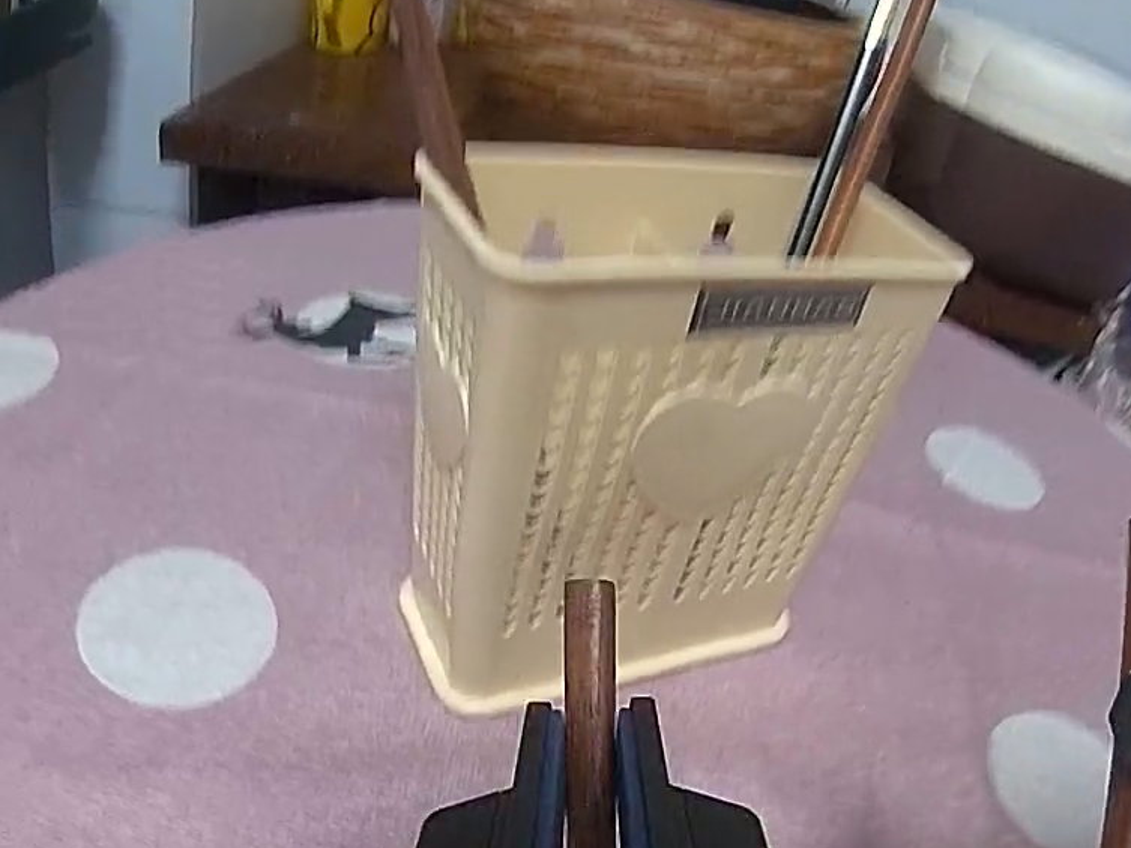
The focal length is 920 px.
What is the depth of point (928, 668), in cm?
32.8
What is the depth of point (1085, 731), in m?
0.315
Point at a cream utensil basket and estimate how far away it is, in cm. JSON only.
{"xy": [666, 448], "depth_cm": 23.2}
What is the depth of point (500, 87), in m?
0.713
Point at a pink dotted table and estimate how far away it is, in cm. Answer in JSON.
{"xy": [137, 838], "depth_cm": 22.1}
